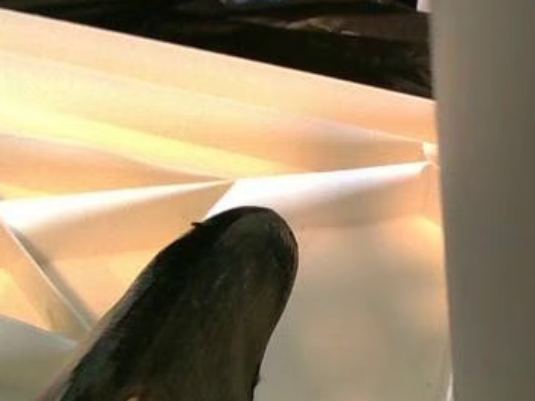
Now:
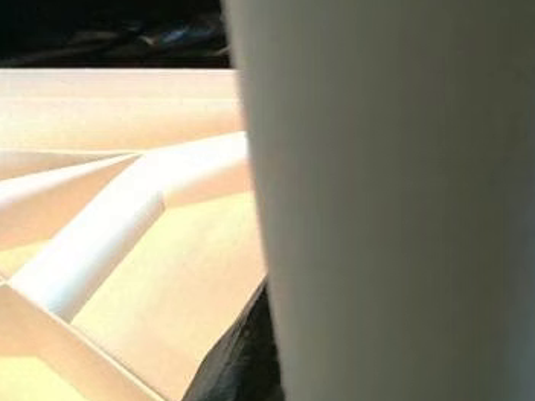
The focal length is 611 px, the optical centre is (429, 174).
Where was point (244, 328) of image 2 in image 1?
on the gripper
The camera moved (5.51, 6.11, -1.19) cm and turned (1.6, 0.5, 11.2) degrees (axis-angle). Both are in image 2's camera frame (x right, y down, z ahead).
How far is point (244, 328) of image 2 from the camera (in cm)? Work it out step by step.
Same point in image 1: it moves with the camera, so can't triangulate
Estimated depth ≈ 7.3 cm
